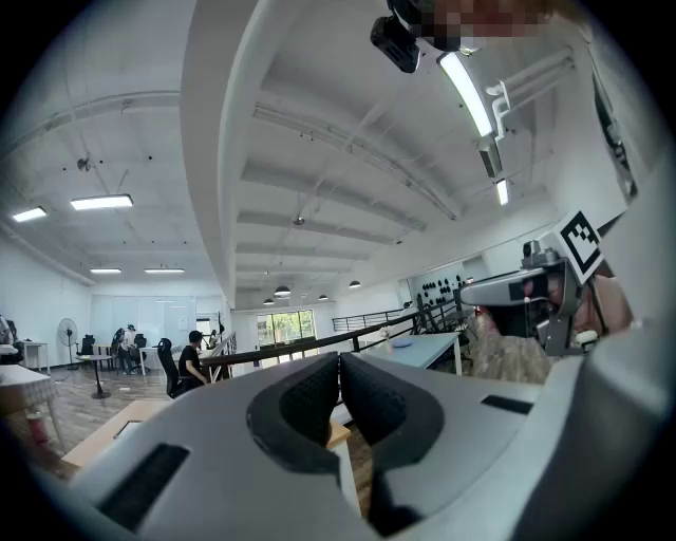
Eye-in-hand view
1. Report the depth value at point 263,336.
5.991 metres
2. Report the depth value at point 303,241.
5.468 metres
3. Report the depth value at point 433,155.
2.365 metres
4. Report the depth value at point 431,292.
5.929 metres
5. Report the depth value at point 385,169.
2.460 metres
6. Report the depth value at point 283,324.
6.293 metres
